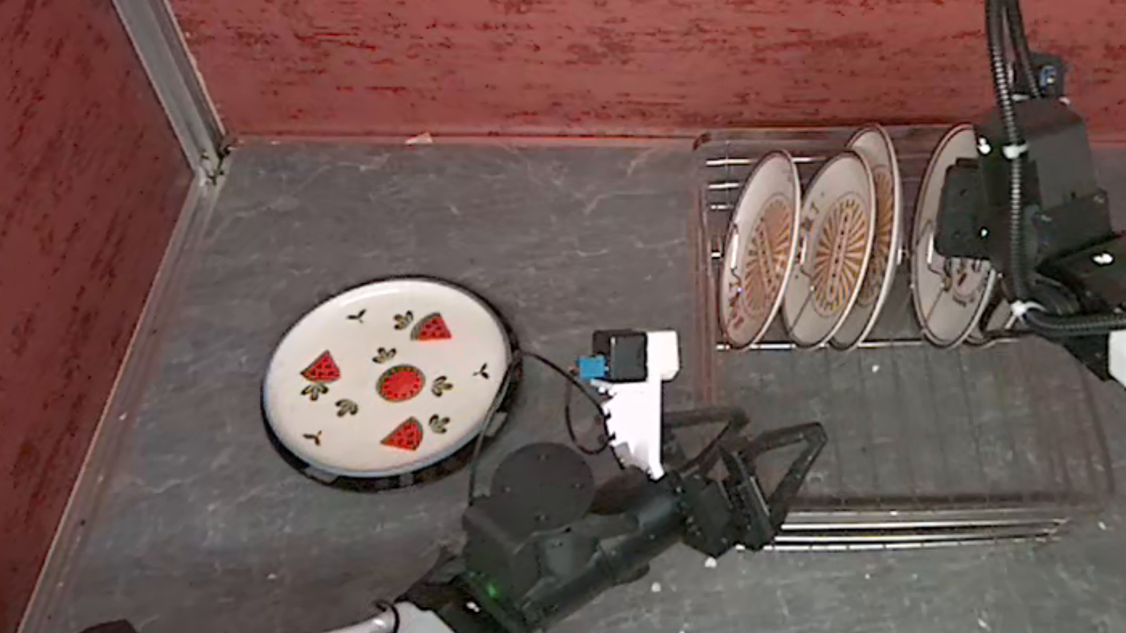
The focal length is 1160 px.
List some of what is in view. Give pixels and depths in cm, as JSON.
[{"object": "orange sunburst white plate", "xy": [757, 259], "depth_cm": 109.3}]
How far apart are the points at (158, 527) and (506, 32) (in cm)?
55.5
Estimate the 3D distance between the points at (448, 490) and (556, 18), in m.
0.470
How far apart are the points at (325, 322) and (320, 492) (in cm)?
16.1
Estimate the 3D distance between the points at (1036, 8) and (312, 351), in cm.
75.4
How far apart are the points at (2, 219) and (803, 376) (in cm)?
67.5
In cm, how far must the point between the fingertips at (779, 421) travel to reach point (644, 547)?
13.4
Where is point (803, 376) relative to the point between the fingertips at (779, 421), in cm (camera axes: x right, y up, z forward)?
3.7, 0.3, 26.6
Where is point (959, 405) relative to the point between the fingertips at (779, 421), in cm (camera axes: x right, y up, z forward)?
17.2, -1.9, 23.2
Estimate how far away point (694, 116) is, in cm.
125.9
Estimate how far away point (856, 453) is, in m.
1.011
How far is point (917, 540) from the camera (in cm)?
94.2
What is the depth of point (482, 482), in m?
0.986
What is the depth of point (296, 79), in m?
1.223
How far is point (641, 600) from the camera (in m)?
0.922
